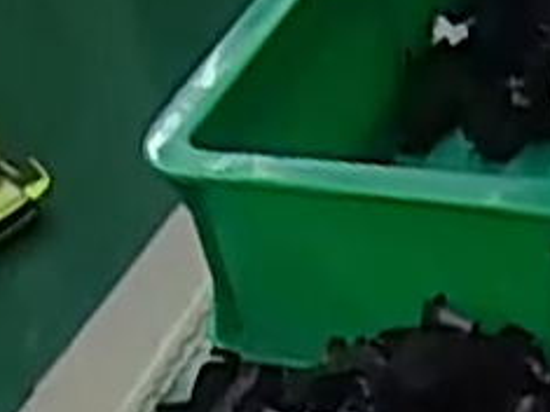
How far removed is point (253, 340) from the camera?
509 mm

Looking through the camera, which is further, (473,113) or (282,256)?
(473,113)

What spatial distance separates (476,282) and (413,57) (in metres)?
0.160

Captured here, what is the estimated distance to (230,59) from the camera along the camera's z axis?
49.1 cm

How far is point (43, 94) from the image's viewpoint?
1.195 meters

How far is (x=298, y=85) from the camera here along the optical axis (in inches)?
21.35

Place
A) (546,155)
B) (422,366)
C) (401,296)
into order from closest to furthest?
(422,366) → (401,296) → (546,155)

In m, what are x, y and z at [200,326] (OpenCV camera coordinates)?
(-0.024, 0.039, 0.526)

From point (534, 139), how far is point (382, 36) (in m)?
0.066

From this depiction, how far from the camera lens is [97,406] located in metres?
0.494

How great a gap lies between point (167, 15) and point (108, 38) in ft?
0.149

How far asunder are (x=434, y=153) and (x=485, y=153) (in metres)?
0.019

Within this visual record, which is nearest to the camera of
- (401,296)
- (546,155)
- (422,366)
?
(422,366)

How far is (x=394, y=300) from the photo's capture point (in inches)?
18.48

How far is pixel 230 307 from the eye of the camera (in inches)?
19.72

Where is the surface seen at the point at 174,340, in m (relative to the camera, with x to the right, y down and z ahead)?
(-0.032, 0.043, 0.519)

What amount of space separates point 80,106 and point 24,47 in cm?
6.0

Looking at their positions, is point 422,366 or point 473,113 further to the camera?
point 473,113

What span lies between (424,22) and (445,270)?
17.7 centimetres

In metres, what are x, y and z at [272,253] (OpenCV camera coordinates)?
(-0.001, 0.014, 0.469)

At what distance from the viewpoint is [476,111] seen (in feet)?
1.907

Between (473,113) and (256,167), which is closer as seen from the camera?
(256,167)

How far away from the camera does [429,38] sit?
0.605m
